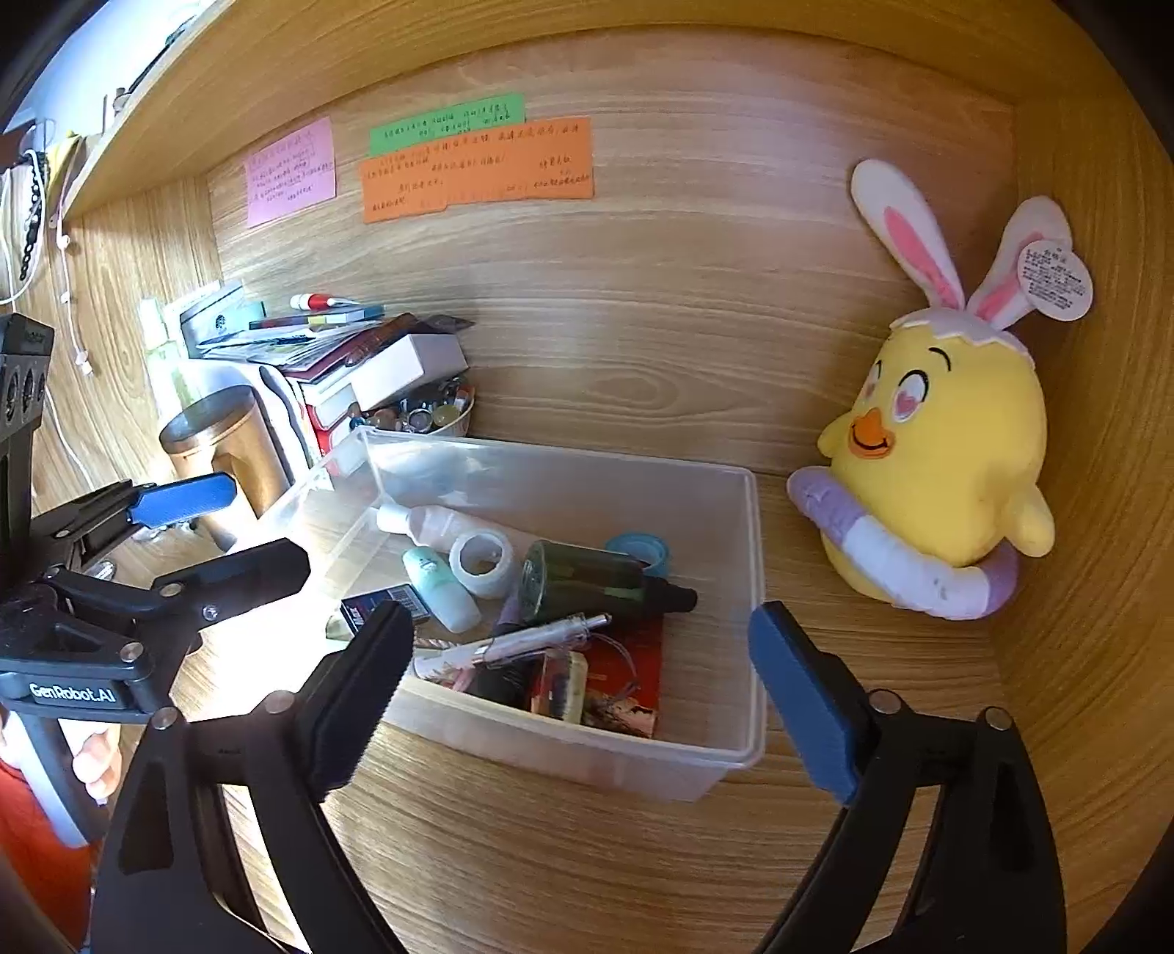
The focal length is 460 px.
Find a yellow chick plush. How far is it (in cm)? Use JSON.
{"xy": [923, 492], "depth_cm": 17.5}
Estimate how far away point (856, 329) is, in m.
0.269
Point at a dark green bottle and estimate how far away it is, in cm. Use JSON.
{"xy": [564, 581], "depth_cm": 19.9}
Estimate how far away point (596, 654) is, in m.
0.201
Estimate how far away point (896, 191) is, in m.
0.182
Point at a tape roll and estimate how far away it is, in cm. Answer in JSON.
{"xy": [483, 558], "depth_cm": 26.2}
